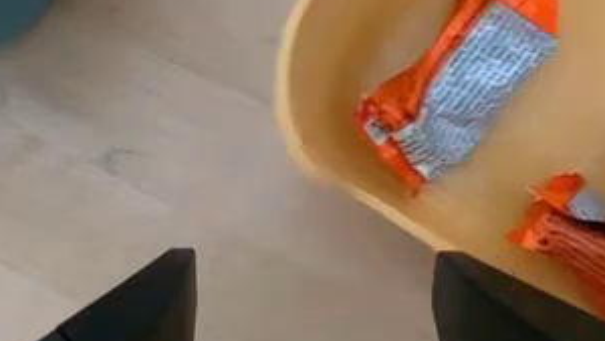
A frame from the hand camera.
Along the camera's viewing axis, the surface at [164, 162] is 23 cm out.
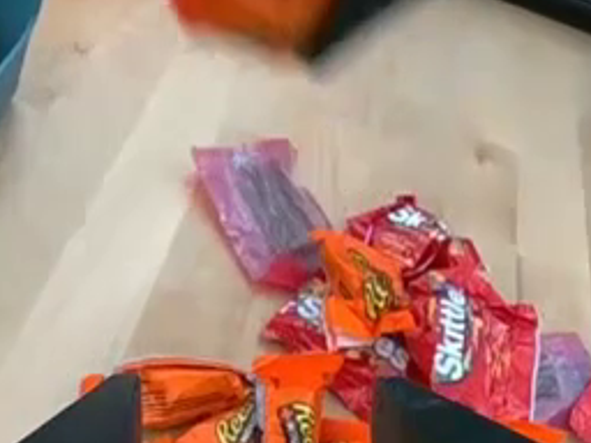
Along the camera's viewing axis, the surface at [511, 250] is 46 cm out.
